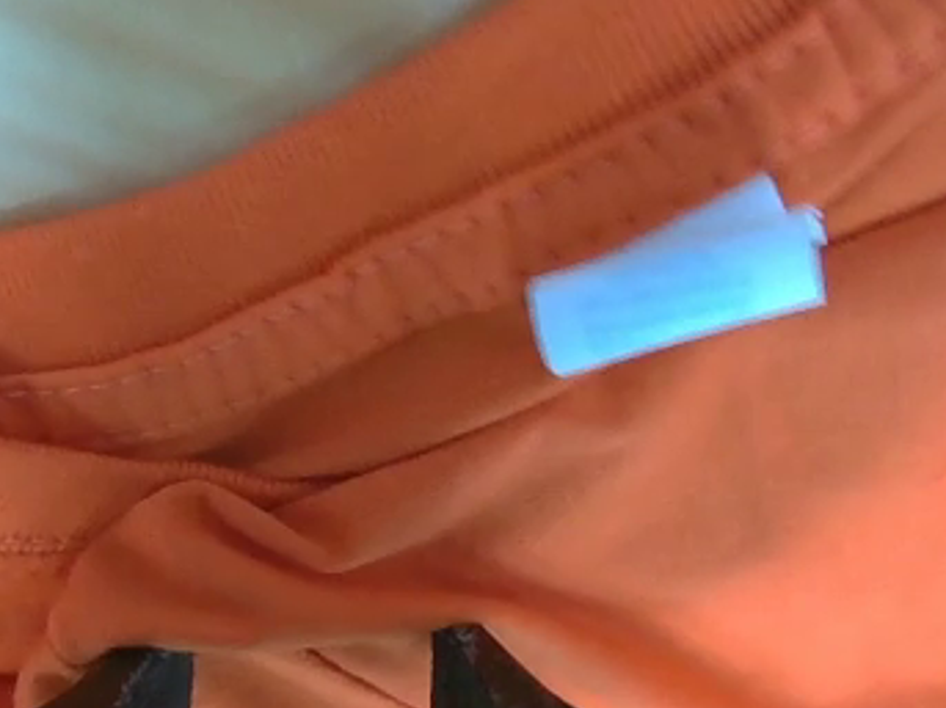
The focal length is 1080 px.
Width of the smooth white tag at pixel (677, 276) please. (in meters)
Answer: It measures about 0.012 m.
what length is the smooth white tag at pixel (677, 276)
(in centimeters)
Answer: Around 3.0 cm, longest side.
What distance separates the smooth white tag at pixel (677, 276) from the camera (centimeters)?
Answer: I'd estimate 10.8 cm.
